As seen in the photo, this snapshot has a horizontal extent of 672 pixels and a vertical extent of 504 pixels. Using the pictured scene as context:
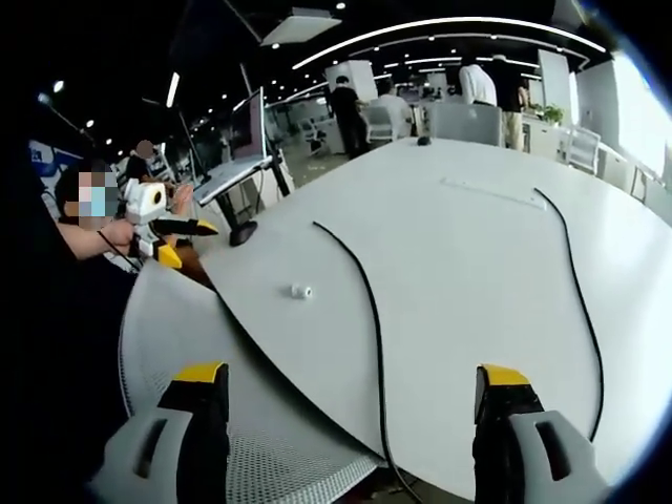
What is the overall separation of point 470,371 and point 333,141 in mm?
4264

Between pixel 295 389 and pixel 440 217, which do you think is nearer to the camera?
pixel 295 389

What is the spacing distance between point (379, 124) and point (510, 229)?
2693 millimetres

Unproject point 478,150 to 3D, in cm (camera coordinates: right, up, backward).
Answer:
(56.9, 46.9, -74.3)

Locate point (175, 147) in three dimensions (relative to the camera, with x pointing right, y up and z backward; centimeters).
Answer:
(-351.4, 234.3, -316.3)

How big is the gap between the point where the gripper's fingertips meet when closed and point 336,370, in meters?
0.125

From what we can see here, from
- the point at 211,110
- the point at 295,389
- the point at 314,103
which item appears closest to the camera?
the point at 295,389

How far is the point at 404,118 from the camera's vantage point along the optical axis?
2.415m

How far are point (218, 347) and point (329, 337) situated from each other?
16.7 centimetres

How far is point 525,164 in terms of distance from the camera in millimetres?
571

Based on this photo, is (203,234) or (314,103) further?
(314,103)

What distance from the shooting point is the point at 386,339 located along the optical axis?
249mm

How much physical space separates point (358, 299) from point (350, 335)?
58 mm

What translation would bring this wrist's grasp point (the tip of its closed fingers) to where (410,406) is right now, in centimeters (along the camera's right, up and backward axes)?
(6.0, -8.4, -5.4)

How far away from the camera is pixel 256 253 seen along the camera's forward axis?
1.549 feet

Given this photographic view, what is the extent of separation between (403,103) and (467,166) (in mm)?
2430

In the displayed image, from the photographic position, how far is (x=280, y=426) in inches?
7.10

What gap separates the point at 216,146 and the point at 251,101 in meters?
4.748

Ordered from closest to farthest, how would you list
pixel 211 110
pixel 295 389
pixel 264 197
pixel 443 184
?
pixel 295 389
pixel 443 184
pixel 264 197
pixel 211 110

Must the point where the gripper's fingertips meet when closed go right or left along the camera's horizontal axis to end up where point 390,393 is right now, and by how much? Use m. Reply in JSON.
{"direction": "right", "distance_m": 0.042}

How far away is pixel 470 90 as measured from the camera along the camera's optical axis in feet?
4.413

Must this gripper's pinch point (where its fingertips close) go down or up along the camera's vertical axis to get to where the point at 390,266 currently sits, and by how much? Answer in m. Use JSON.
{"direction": "up", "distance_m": 0.053}

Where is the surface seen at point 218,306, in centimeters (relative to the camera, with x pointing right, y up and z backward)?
(-24.1, -8.7, -37.0)

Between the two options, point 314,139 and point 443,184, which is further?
point 314,139

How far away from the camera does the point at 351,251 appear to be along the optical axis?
1.301ft

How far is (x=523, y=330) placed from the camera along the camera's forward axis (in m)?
0.197

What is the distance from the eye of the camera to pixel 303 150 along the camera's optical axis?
14.667ft
